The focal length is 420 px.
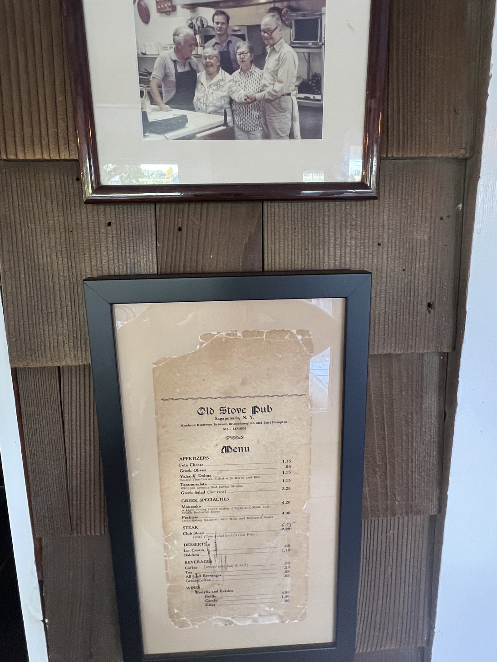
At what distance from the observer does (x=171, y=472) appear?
0.55m

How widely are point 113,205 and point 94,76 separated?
0.13 m

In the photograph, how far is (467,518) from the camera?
60 cm

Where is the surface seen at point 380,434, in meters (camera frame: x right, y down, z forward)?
(0.17, 0.13, 0.57)

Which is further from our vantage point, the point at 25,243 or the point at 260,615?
the point at 260,615

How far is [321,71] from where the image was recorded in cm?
42

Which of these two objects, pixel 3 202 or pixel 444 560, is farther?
pixel 444 560

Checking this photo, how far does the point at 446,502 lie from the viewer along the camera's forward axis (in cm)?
59

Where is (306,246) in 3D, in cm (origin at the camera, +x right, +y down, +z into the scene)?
(7, -10, 50)

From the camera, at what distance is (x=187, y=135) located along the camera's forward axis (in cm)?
43

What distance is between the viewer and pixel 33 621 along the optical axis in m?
0.61

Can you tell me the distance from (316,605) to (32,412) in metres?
0.46

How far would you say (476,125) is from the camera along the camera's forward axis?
1.52 feet

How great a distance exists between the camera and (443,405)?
57cm

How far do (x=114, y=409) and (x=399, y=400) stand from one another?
1.19ft

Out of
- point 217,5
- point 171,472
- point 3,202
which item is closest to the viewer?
point 217,5

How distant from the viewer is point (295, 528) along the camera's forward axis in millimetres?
583

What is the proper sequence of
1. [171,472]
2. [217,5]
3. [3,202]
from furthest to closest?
[171,472]
[3,202]
[217,5]

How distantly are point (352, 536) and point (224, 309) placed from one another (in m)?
0.35

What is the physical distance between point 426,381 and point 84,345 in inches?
17.1

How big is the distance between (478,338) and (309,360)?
213mm

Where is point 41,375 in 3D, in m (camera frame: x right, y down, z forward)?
(-0.26, 0.05, 0.53)
